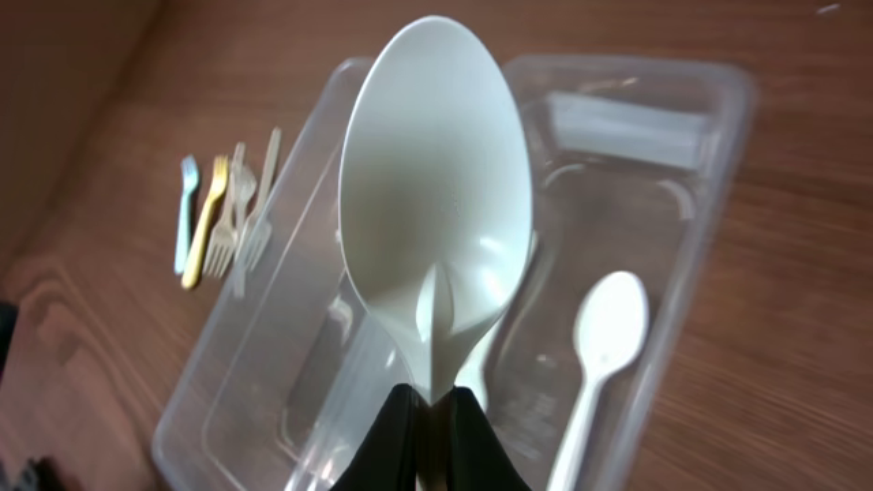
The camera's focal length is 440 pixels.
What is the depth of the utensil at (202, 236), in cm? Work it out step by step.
Physical size: about 16.2 cm
Edge pixels: (188, 289), (225, 157)
Size in pixels = sqrt((225 - 188)^2 + (289 - 157)^2) = 137 px
Depth = focal length * physical size / size in pixels = 440 * 16.2 / 137 = 52.0 cm
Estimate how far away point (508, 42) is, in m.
0.390
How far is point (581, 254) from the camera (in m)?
0.301
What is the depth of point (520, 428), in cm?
28.4
